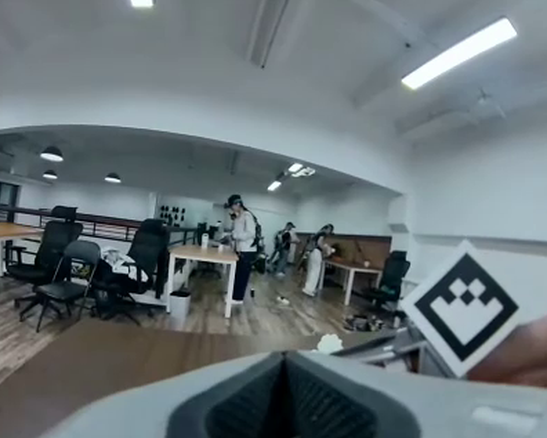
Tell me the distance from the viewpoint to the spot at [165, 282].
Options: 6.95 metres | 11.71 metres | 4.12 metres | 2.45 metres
2.45 metres

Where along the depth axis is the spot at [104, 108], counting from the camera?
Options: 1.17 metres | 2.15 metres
2.15 metres

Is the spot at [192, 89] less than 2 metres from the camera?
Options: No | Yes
No

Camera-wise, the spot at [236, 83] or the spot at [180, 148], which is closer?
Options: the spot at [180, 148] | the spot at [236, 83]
the spot at [236, 83]

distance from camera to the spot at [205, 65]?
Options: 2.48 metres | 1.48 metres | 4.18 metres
2.48 metres

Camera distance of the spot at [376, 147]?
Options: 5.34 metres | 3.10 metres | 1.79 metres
3.10 metres

